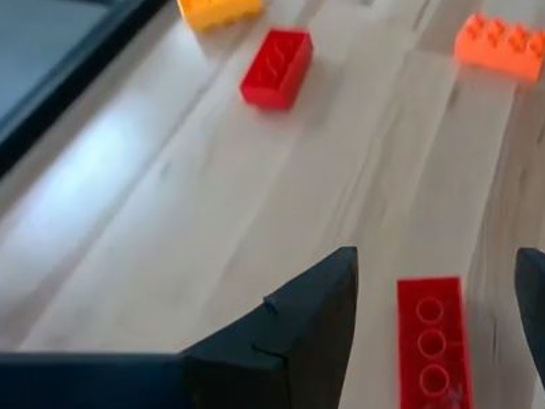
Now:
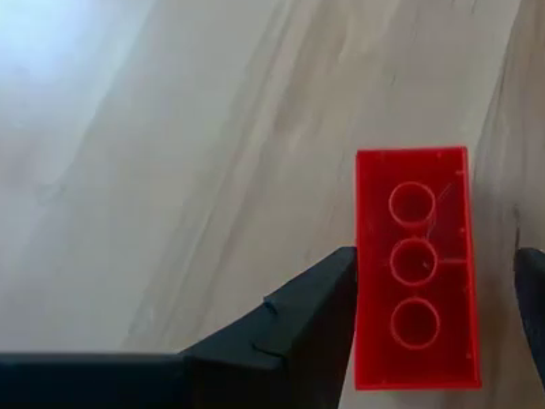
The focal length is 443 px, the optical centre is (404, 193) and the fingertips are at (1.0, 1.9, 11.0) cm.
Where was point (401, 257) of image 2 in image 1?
[424, 341]
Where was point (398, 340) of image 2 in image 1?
[424, 389]
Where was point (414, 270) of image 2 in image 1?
[432, 349]
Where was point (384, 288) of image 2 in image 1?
[415, 359]
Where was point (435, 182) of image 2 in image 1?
[442, 297]
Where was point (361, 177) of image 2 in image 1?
[400, 294]
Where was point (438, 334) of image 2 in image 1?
[447, 386]
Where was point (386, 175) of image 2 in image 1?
[414, 294]
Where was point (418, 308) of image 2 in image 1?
[435, 371]
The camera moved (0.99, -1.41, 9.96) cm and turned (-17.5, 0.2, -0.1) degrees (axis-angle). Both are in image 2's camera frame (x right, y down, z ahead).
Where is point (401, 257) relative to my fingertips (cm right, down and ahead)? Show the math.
Same point in image 1: (424, 341)
Lens distortion: small
With the camera's turn undone = (424, 341) rotated by (17.5, -0.2, 0.1) degrees = (421, 201)
Disparity in y = 201 − 257 = -56 px
Pixels from centre = 201 − 193 = 8 px
Depth = (focal length × move down − pixels from centre × move ahead) / disparity = (443 × (-1.41) − 8 × 9.96) / (-56) = (-624.63 − 79.68) / (-56) = -704.31 / (-56) = 12.6 cm
Right of the camera = (x − centre x) × depth / focal length = (401 − 404) × 12.6 / 443 = -0.1 cm
Down from the camera = (y − centre y) × depth / focal length = (257 − 193) × 12.6 / 443 = 1.8 cm
From the fingertips = (right, down, depth) − fingertips = (-0.1, 1.8, 12.6) − (1.0, 1.9, 11.0) = (-1.1, -0.1, 1.6) cm
Between the fingers? no
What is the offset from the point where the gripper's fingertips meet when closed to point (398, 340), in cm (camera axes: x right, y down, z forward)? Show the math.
Same point in image 1: (424, 389)
Lens distortion: small
With the camera's turn undone = (424, 389) rotated by (17.5, -0.2, 0.1) degrees = (421, 242)
Disparity in y = 242 − 340 = -98 px
Pixels from centre = 242 − 193 = 49 px
Depth = (focal length × move down − pixels from centre × move ahead) / disparity = (443 × (-1.41) − 49 × 9.96) / (-98) = (-624.63 − 488.04) / (-98) = -1112.67 / (-98) = 11.4 cm
Right of the camera = (x − centre x) × depth / focal length = (398 − 404) × 11.4 / 443 = -0.2 cm
Down from the camera = (y − centre y) × depth / focal length = (340 − 193) × 11.4 / 443 = 3.8 cm
From the fingertips = (right, down, depth) − fingertips = (-0.2, 3.8, 11.4) − (1.0, 1.9, 11.0) = (-1.2, 1.9, 0.4) cm
Between the fingers? no
